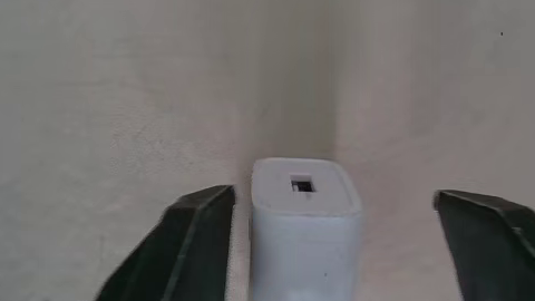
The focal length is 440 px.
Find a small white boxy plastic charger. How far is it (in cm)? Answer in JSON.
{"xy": [308, 215], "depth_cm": 8.6}
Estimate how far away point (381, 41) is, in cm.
11.6
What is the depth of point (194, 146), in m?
0.119
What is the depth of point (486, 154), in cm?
12.7
